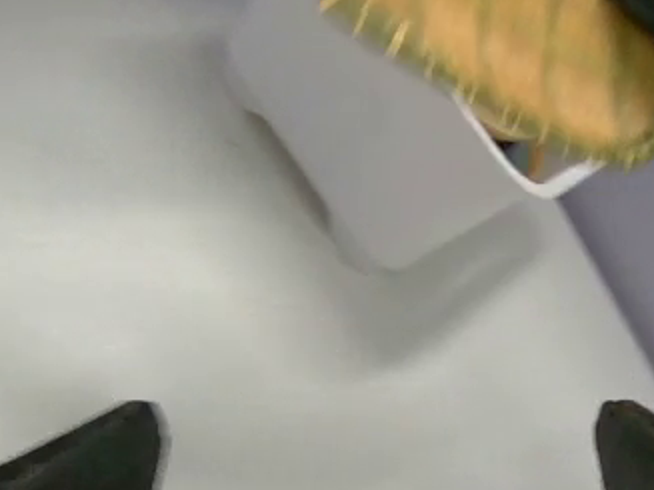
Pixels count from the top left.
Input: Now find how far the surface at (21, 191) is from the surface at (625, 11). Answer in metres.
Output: 0.345
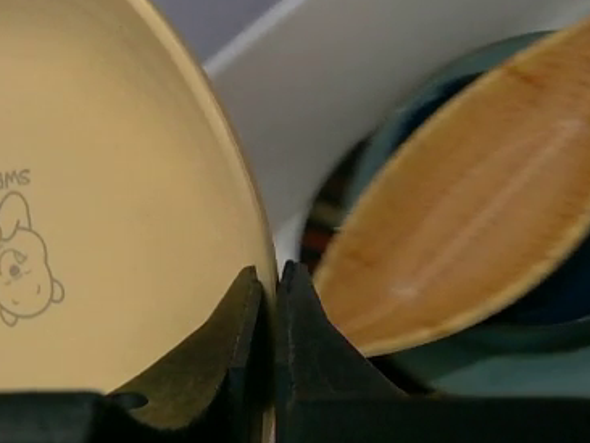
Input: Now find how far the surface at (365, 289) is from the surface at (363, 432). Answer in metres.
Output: 0.299
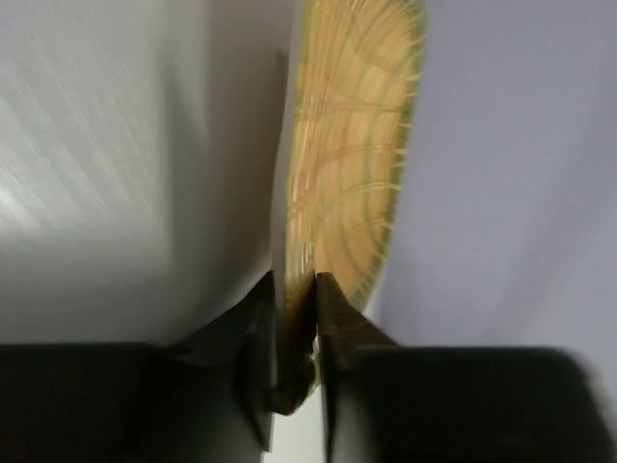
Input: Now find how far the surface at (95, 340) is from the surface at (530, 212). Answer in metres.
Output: 0.583
